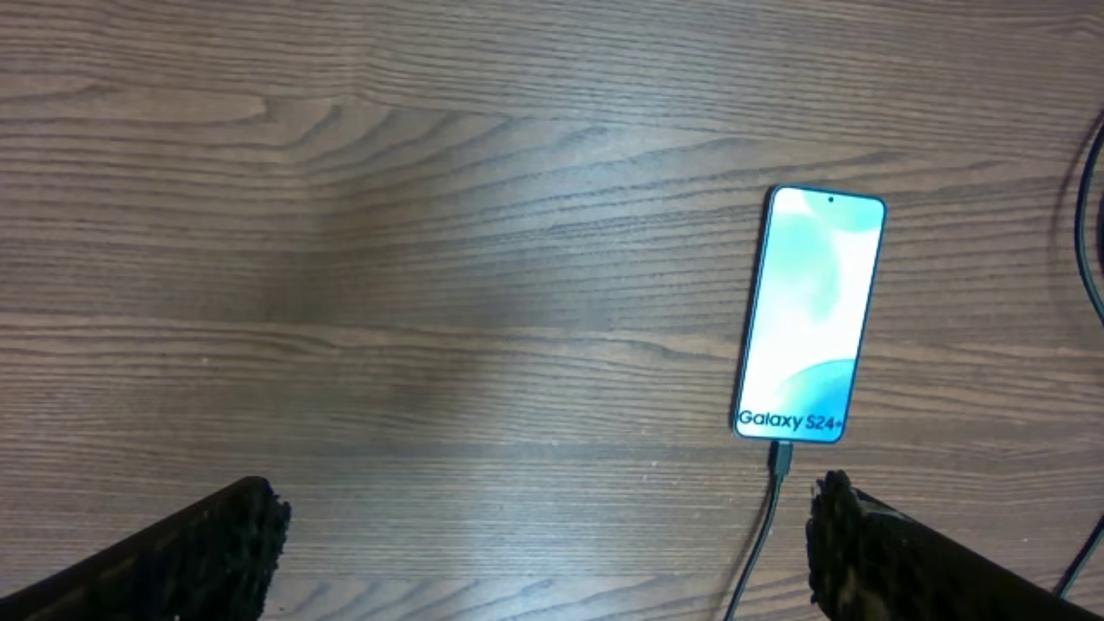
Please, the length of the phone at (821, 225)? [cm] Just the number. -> 15.4
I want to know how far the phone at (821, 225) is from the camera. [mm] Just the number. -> 336
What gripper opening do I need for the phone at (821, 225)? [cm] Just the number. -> 7.4
